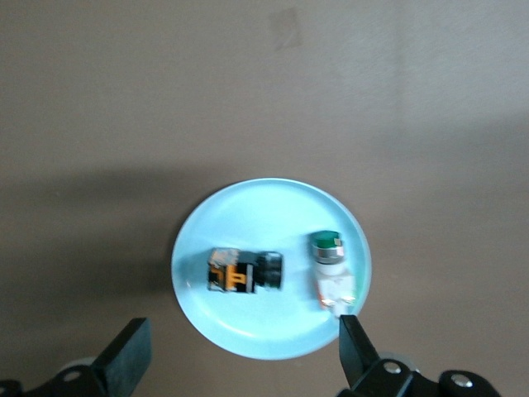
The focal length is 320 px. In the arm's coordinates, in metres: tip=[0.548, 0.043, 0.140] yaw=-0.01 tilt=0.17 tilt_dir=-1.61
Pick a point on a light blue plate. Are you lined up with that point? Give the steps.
Light blue plate: at (270, 214)
Spot straight below the gripper: (257, 228)
Offset right in the picture ~ 0.013 m
Offset up in the picture ~ 0.014 m
Picture right, in the arm's axes = (cos(yaw), sin(yaw)) = (cos(-0.01), sin(-0.01)) = (1.000, -0.010)
Picture up, in the arm's axes = (-sin(yaw), cos(yaw)) = (0.010, 1.000)
Move = offset right * picture right + offset up * picture up = 0.013 * (1.000, -0.010) + 0.014 * (0.010, 1.000) = (0.013, 0.014) m
Goal = tip + move = (0.548, 0.043) + (0.013, 0.014) = (0.561, 0.057) m
Distance to move = sqrt(0.013**2 + 0.014**2) = 0.019 m
Lined up (within 0.02 m)? 0.019 < 0.02, so yes
